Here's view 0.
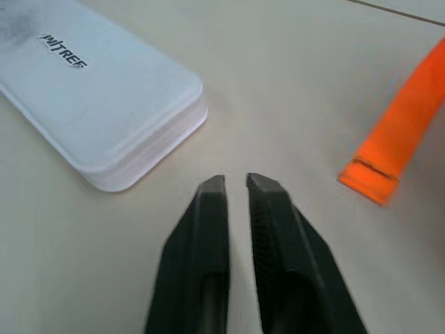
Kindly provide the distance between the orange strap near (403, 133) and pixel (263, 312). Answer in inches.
5.3 in
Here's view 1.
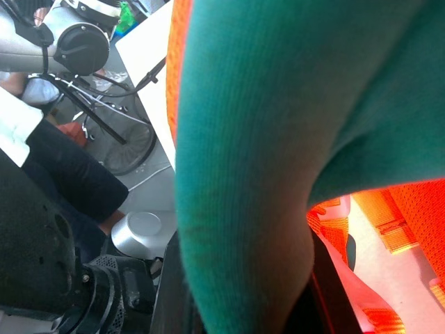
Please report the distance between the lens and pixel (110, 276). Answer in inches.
11.8 in
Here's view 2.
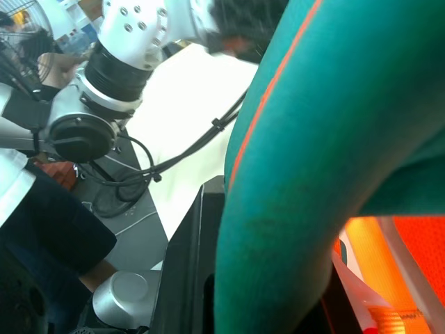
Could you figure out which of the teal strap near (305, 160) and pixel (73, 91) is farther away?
Pixel (73, 91)
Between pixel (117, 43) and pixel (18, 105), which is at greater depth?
Pixel (18, 105)
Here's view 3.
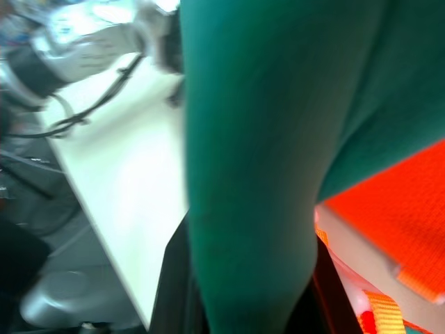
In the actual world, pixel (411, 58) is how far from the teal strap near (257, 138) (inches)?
1.6 in
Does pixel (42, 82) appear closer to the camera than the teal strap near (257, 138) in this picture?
No
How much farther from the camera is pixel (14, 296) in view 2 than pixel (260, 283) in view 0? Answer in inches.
6.1 in
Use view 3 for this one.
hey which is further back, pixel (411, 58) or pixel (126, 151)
Pixel (126, 151)
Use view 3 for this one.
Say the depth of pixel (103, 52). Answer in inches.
10.5 in
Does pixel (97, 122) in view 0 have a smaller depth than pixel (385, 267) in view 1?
Yes
